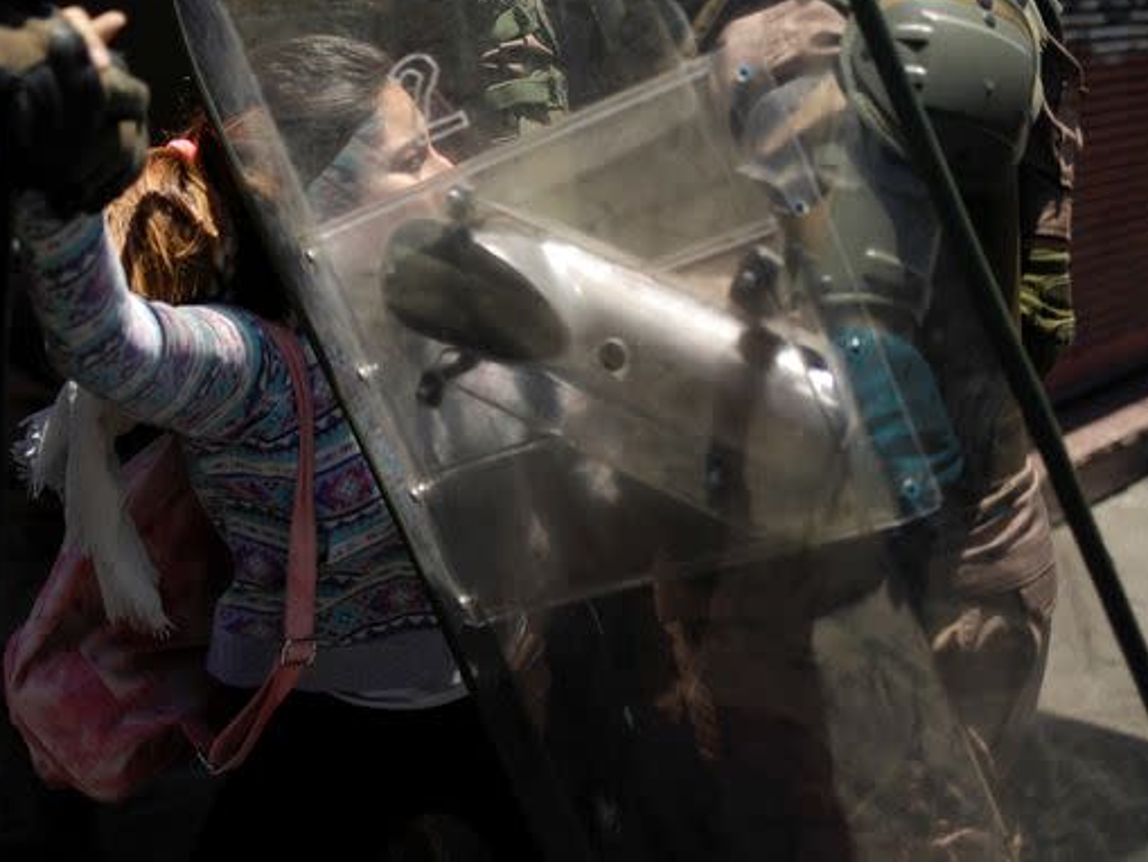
Q: Distance, pixel <598, 199> to the pink backpack at <143, 675>?
(A) 172 cm (B) 47 cm (C) 90 cm (D) 330 cm
A: C
Q: As seen in the photo, which lies farther from the camera: the black glove at <57, 111> or the woman protester at <242, 470>?
(A) the black glove (B) the woman protester
A: B
Q: Along the viewing direction, how far away is the pink backpack at <143, 675>?
(A) 303 cm (B) 477 cm
A: A
Q: What is the distance between the camera and the white tassel at <98, 504>?
(A) 294 cm (B) 1344 cm (C) 138 cm (D) 629 cm
A: A
Q: distance from camera to pixel <452, 118>?
(A) 160 cm (B) 711 cm (C) 263 cm (D) 432 cm
A: C
Q: How far is pixel <970, 303> from me, looking through this camera?
(A) 228 cm (B) 139 cm
A: A
Q: is pixel <598, 199> closer than 190 cm to the camera
(A) Yes (B) No
A: B
